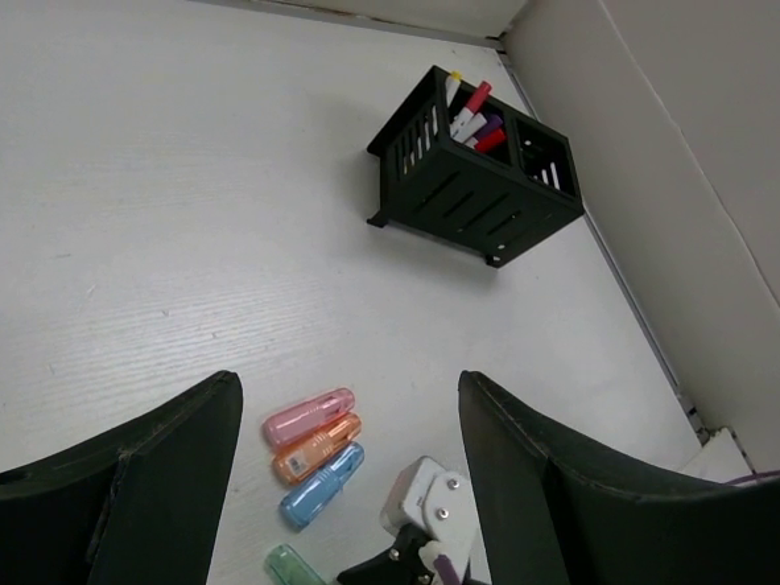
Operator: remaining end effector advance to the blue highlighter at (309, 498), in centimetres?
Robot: Roughly 6.3 centimetres.
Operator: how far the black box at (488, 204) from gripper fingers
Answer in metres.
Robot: Approximately 0.414 metres.
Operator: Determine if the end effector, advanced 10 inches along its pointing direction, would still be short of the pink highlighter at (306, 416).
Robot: No
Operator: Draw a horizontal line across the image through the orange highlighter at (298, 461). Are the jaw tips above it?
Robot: Yes.
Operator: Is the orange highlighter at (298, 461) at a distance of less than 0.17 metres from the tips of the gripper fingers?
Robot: No
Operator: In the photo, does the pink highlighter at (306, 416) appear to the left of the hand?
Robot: Yes
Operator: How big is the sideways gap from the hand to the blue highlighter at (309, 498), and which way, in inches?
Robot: About 1.5 inches left.
